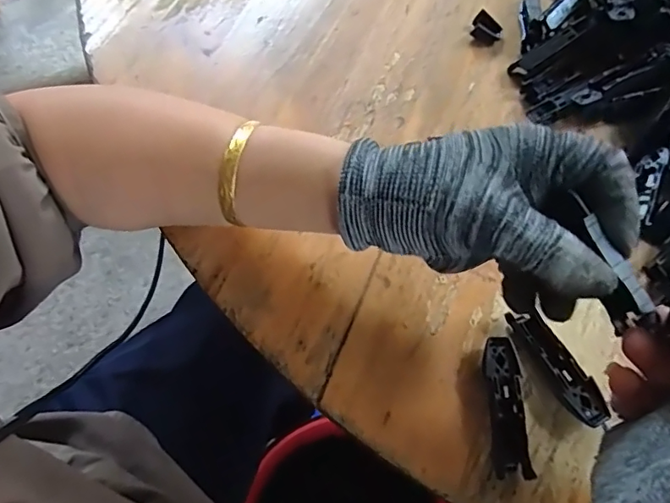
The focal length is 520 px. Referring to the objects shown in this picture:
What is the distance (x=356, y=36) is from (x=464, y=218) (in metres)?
0.23

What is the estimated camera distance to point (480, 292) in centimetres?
30.0

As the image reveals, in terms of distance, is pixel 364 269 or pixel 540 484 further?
pixel 364 269

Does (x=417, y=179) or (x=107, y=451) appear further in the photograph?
(x=107, y=451)

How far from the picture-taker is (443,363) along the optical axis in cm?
28.2

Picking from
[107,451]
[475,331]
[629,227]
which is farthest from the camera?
[107,451]

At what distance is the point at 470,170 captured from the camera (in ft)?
0.69

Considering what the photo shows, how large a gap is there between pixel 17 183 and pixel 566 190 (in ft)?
0.82

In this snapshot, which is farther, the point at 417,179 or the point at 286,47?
the point at 286,47

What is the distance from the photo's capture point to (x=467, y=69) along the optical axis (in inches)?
14.55

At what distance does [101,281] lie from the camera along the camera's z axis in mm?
1143

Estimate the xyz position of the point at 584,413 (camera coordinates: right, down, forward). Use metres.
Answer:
(0.127, 0.083, 0.265)

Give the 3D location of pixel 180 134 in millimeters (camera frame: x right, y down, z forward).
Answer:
(-78, -59, 262)

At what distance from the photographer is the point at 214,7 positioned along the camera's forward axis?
391 millimetres

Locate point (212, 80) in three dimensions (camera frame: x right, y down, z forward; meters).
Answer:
(-0.086, -0.120, 0.364)

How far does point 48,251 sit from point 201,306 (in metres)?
0.29

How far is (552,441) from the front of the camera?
0.27 m

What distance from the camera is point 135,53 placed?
0.37 m

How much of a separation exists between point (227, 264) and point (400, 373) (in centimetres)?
11.7

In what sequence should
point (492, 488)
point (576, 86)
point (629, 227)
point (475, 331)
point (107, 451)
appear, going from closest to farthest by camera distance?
point (629, 227)
point (492, 488)
point (475, 331)
point (576, 86)
point (107, 451)

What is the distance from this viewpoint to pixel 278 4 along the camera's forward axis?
38.9 centimetres

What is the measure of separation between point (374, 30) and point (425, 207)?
0.747 ft

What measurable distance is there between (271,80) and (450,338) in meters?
0.21
